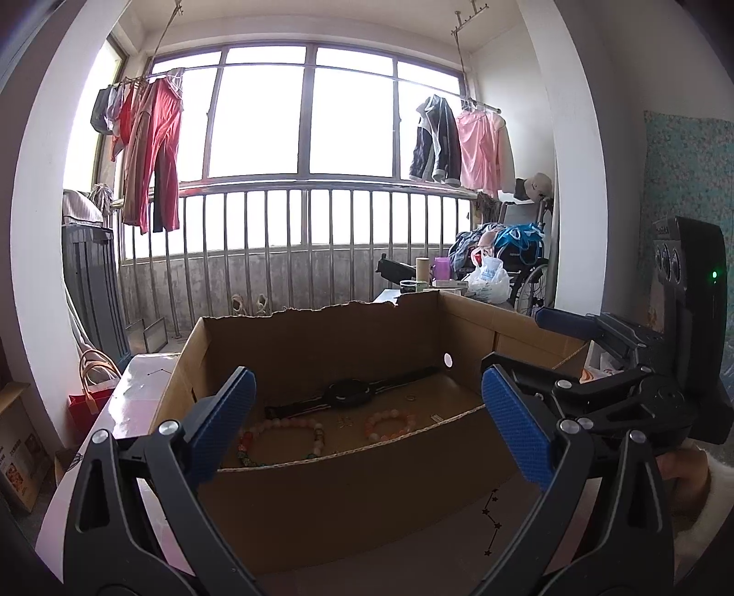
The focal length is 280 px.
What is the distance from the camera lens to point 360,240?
2.070 meters

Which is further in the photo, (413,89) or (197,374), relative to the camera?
(413,89)

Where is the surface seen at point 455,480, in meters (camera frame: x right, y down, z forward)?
(0.054, 0.112, 0.136)

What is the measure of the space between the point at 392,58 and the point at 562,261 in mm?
2248

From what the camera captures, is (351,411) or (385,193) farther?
(385,193)

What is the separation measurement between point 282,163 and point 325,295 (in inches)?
42.15

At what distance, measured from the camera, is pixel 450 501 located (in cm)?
14.4

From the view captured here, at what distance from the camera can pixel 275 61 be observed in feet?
5.406

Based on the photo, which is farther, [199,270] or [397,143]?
[397,143]

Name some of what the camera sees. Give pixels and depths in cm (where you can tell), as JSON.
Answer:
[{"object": "black watch", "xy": [348, 392], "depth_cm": 33.3}, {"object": "pink bead bracelet", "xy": [389, 424]}, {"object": "longer mixed-bead bracelet", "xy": [280, 440]}, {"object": "white sleeve", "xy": [717, 500]}, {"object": "metal railing", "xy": [321, 238], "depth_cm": 199.5}, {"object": "open cardboard box", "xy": [321, 495], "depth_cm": 9.9}]

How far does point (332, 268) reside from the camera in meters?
2.057

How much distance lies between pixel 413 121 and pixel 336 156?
79.4 cm

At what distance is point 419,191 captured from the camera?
6.843 ft

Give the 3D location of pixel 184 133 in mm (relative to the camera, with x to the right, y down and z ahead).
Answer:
(-1401, -1239, 1592)

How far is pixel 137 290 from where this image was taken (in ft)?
5.074

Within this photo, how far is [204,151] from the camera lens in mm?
1684

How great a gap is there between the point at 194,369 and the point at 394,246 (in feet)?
6.604

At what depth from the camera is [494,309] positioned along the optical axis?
30.4 centimetres
